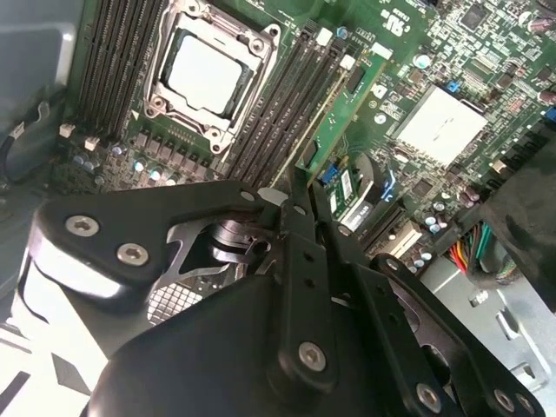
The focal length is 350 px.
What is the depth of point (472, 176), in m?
0.258
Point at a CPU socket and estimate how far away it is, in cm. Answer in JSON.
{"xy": [213, 64], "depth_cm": 23.0}
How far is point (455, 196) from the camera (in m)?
0.268
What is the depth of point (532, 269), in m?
0.187
